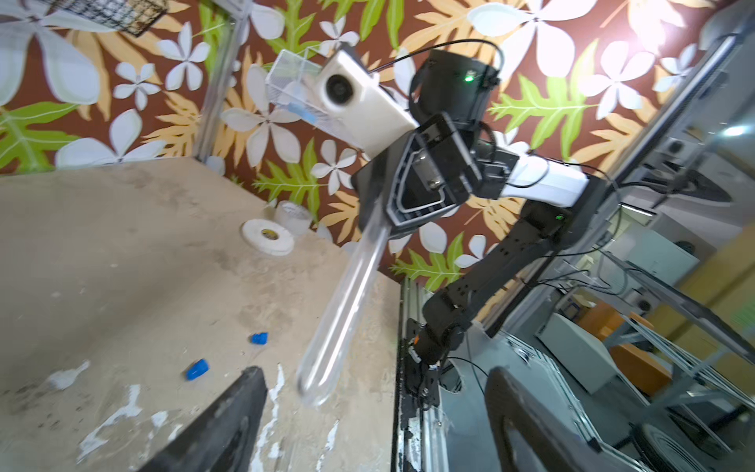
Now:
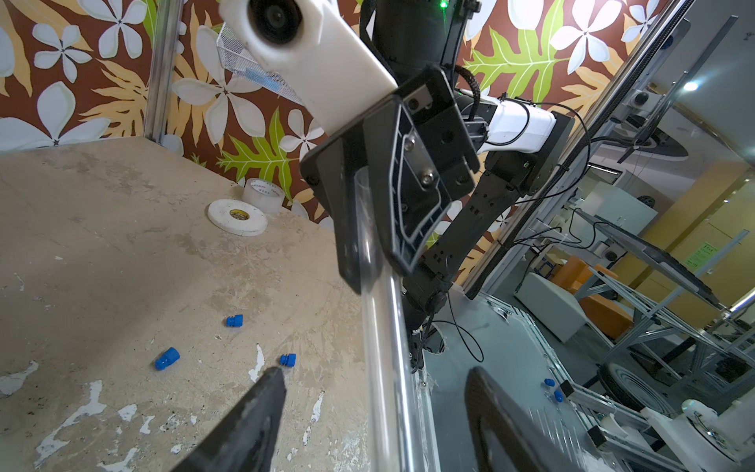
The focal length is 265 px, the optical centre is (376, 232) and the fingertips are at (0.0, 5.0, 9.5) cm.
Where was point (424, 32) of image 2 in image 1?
[453, 96]
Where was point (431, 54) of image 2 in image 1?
[458, 111]
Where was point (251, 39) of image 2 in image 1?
[324, 101]
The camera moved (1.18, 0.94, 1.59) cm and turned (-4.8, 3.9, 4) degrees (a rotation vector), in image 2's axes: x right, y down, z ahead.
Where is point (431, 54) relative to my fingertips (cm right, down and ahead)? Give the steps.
Same point in image 1: (458, 111)
Lens distortion: small, but non-square pixels can throw off triangulation
Estimated depth ≈ 19.4 cm
Right of the camera ≈ 4.0 cm
Down from the camera ≈ -12.2 cm
From the fingertips = (right, down, depth) - fingertips = (4.0, -12.2, 19.4) - (0.0, 5.0, 9.5) = (4.0, -17.2, 9.9) cm
Is that point where the fingertips would close? no
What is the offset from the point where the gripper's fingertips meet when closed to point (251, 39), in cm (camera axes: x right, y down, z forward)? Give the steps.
Same point in image 1: (324, 101)
Lens distortion: small
Corrected for the turn = (324, 101) rotated by (4.8, -3.9, -4) degrees = (292, 74)
Parallax in x = 292 - 251 = 41 px
Pixels from centre = 292 - 376 = -84 px
Depth = (focal length · move right - pixels from centre · move ahead) / parallax = (265 · 1.18 - (-84) · 1.59) / 41 = (312.7 - (-133.56)) / 41 = 446.26 / 41 = 10.9 cm
Right of the camera ≈ -5.1 cm
Down from the camera ≈ -7.5 cm
From the fingertips = (right, down, depth) - fingertips = (-5.1, -7.5, 10.9) - (0.0, 5.0, 9.5) = (-5.1, -12.5, 1.4) cm
Is that point where the fingertips would close? no
